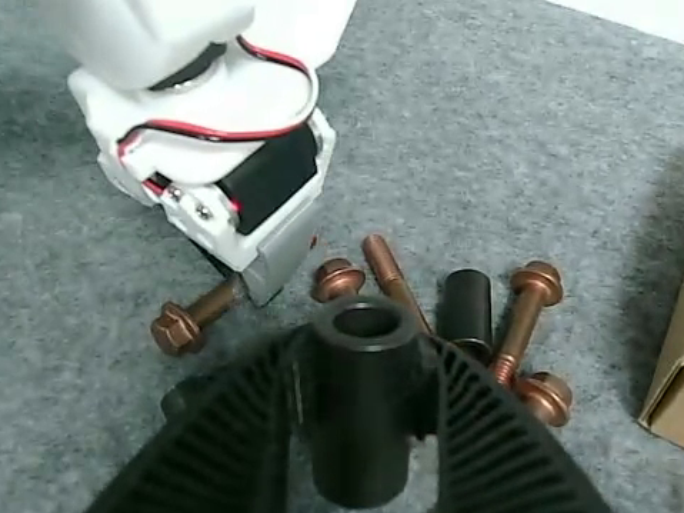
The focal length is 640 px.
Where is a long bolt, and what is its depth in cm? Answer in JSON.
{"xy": [339, 279], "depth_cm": 23.5}
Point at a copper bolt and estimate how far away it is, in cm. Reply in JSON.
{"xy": [176, 329], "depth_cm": 21.5}
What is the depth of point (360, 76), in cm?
35.3
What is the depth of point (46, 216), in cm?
26.2
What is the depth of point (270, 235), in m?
0.19
